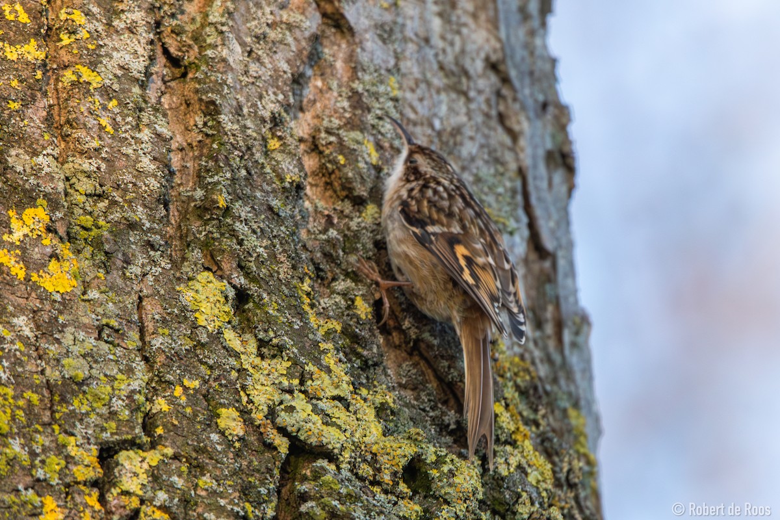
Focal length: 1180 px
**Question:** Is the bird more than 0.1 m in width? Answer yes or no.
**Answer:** no

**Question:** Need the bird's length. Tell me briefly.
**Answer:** Best guess, 0.122 m.

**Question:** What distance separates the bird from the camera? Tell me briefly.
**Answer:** Approximately 0.402 m.

